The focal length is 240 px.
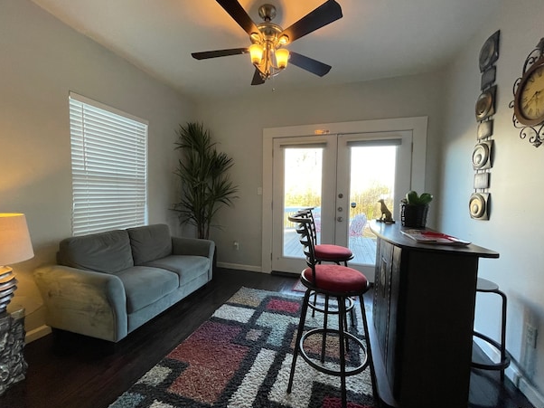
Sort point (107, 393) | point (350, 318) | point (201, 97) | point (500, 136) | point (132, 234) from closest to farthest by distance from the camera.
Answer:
point (107, 393) < point (500, 136) < point (350, 318) < point (132, 234) < point (201, 97)

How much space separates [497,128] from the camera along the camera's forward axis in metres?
1.87

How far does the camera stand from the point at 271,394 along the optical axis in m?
1.48

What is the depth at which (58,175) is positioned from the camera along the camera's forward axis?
219 centimetres

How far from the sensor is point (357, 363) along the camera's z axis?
1.74 m

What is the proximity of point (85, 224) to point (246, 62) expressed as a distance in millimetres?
2456

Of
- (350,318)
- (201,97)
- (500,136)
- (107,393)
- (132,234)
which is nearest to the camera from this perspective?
(107,393)

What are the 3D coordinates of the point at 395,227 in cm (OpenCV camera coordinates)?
(94, 18, 185)

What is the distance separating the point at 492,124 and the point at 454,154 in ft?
2.29

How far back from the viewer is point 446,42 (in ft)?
7.80

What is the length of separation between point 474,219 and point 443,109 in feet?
5.11

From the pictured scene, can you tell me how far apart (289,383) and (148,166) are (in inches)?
115

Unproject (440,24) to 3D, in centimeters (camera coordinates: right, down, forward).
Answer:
(148, -157, 212)

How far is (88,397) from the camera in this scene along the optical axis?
145 centimetres

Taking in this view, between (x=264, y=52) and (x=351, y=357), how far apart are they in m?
2.37

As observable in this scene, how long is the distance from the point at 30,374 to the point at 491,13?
4341 mm

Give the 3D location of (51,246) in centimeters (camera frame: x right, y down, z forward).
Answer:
(-196, 38, 216)

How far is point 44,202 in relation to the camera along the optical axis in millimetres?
2084

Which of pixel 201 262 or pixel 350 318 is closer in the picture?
pixel 350 318

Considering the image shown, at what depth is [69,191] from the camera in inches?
89.9

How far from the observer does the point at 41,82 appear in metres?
2.04

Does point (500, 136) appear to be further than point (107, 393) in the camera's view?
Yes

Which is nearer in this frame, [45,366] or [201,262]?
[45,366]
